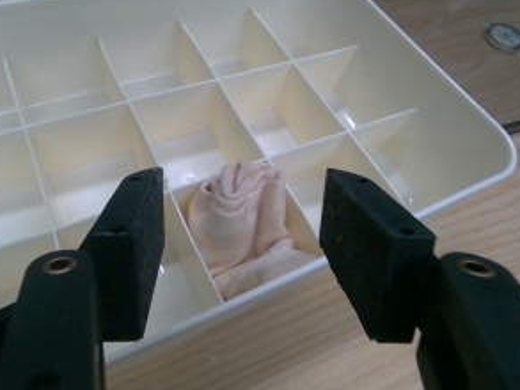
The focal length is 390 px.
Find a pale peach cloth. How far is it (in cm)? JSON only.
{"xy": [236, 206], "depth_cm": 18.2}
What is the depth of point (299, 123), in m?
0.27
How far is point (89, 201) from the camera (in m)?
0.24
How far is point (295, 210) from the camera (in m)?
0.20
